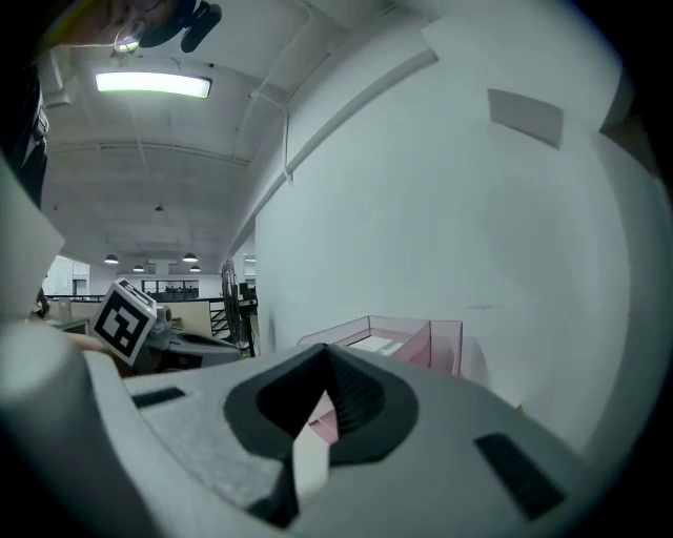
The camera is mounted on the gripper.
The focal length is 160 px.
What distance separates the spot at pixel [238, 221] from the camera?
(A) 9 ft
(B) 4 ft
Answer:
(A)
Which lies at the greater depth: the spot at pixel [301, 151] or the spot at pixel [240, 254]?
(A) the spot at pixel [240, 254]
(B) the spot at pixel [301, 151]
Answer:
(A)
Does the spot at pixel [368, 142] fall at a range of less than 3 ft from the camera?
(A) No
(B) Yes
Answer:
(B)
What's the depth of the spot at pixel [296, 122] in this frame?
(A) 10 ft
(B) 6 ft
(C) 4 ft
Answer:
(C)
